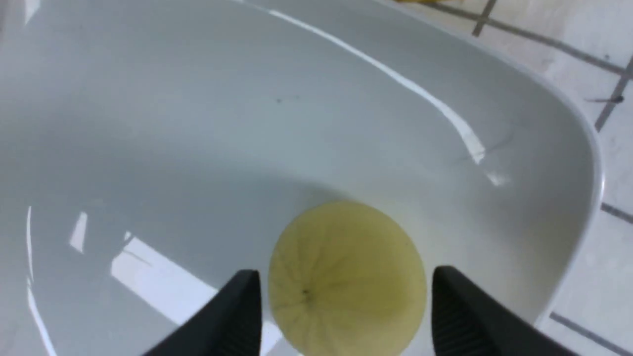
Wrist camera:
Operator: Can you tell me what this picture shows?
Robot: A round, pale yellow object sits in a large, shiny white dish on a light surface with dark grid lines, with two dark gripper fingertips on either side of it.
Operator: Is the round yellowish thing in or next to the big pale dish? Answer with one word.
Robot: In
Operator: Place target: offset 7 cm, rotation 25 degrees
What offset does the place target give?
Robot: 7 cm
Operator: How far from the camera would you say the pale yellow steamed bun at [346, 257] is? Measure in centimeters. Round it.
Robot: 14 centimetres.
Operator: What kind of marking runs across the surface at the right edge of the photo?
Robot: Dark grid lines
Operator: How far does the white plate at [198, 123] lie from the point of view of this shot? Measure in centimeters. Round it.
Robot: 19 centimetres.
